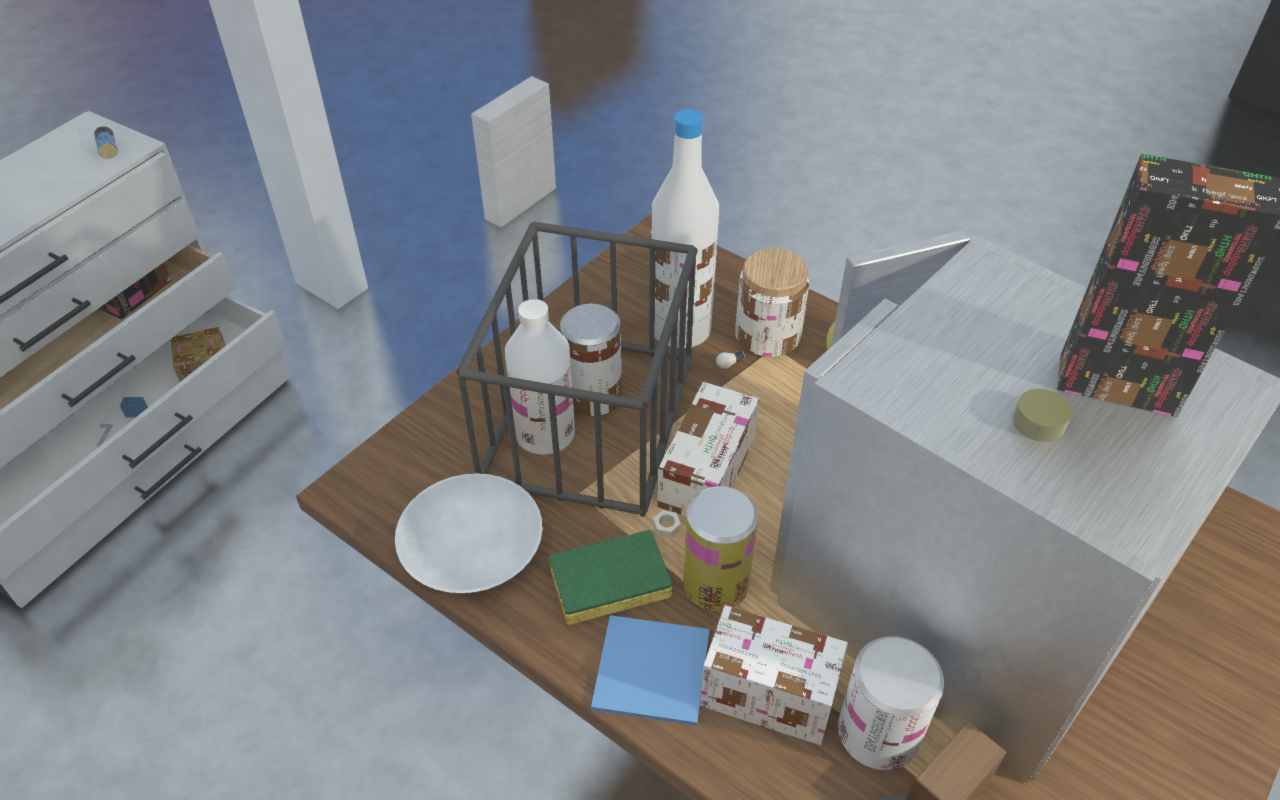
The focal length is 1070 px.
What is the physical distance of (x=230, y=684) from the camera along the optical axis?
185.3cm

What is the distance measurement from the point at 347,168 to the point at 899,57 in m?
1.689

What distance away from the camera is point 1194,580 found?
1091mm

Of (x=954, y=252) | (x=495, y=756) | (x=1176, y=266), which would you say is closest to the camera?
(x=1176, y=266)

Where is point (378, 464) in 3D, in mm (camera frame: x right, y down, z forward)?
(-291, 72, 1195)

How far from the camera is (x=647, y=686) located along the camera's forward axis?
3.289ft

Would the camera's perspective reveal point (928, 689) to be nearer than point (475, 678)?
Yes

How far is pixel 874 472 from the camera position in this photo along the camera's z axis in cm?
84.8

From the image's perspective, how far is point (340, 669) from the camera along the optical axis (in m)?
1.872

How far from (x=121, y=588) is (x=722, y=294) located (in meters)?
1.314

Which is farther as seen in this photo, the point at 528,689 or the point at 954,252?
the point at 528,689

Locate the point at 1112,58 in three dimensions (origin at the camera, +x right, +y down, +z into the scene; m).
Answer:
(1.448, -1.047, 3.290)

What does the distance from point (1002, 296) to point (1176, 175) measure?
8.56 inches

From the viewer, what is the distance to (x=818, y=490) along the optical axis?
913mm

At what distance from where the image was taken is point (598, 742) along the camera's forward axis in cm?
178.1

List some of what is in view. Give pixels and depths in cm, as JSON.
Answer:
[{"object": "can", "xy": [719, 547], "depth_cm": 98.0}]

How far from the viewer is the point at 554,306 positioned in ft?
4.508

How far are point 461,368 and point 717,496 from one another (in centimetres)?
27.8
